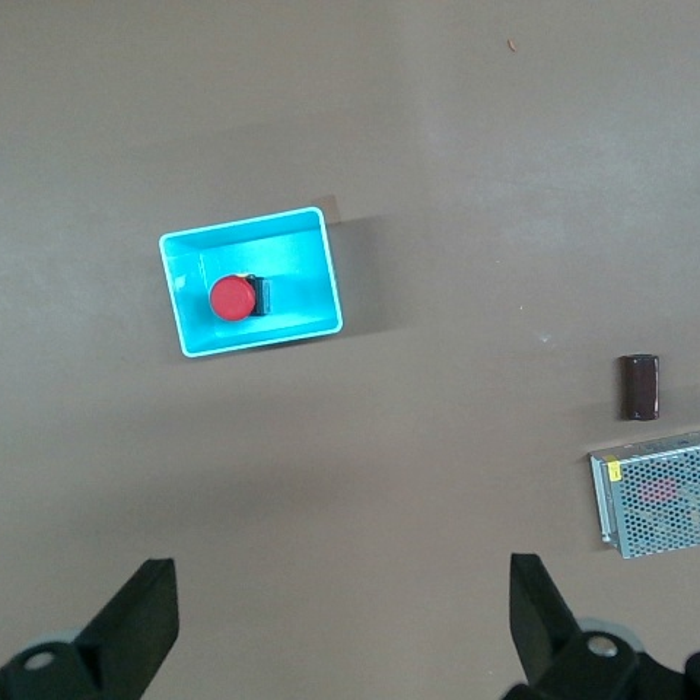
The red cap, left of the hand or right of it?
left
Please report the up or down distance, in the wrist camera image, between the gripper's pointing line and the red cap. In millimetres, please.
up by 89
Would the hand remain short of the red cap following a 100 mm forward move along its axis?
yes
